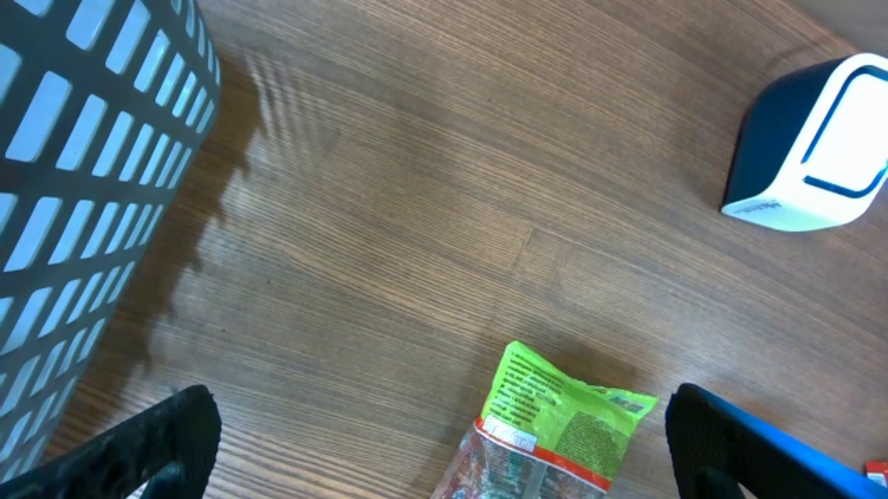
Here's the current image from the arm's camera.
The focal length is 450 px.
| the packet at pixel (544, 442) lateral displacement from the jaws | right by 7.5 cm |
| fingers to the packet at pixel (544, 442) forward along the gripper's pointing direction | 16.8 cm |
| the packet at pixel (544, 442) vertical displacement from gripper boresight, wrist camera | down by 20.5 cm |
